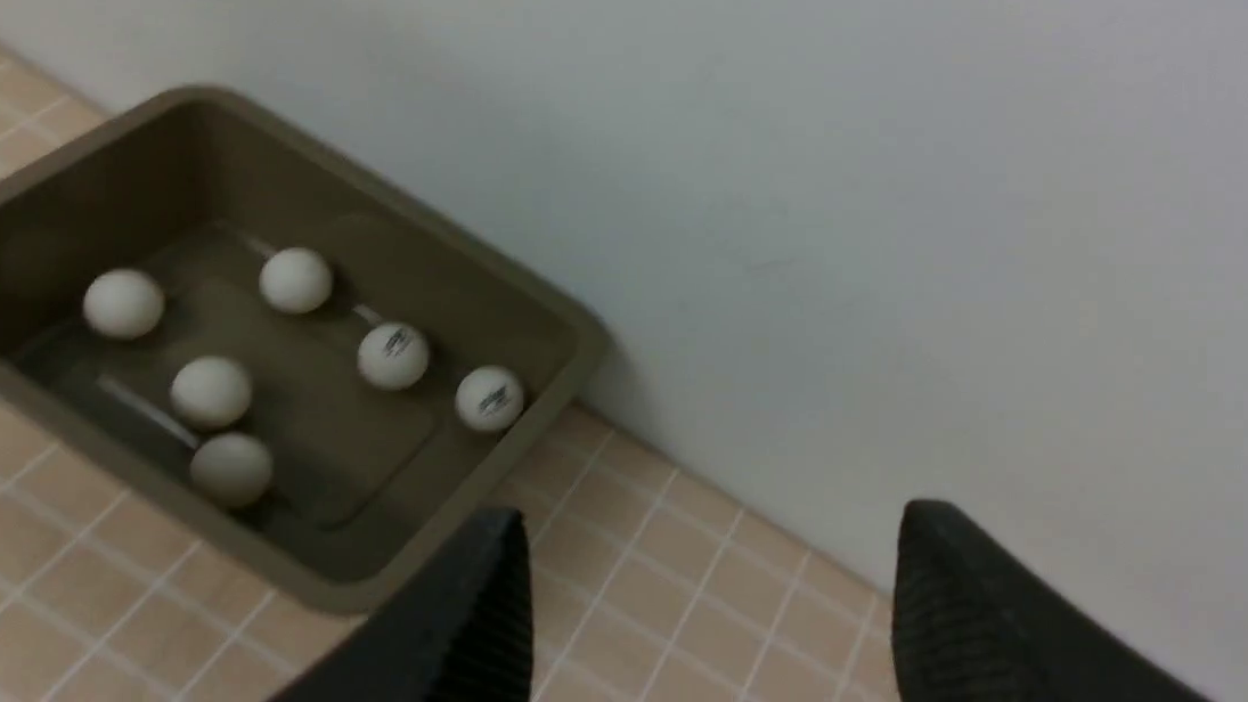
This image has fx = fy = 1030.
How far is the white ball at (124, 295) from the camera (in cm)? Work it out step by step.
Actual size ~ 3.9 cm
Edge pixels: (124, 269), (124, 339)
Size in pixels = 339 - 269 = 70 px
Distance from the camera = focal length * actual size / size in pixels = 1030 * 3.9 / 70 = 57.4 cm
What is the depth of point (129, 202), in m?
0.607
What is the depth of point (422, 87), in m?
0.543
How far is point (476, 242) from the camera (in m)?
0.599
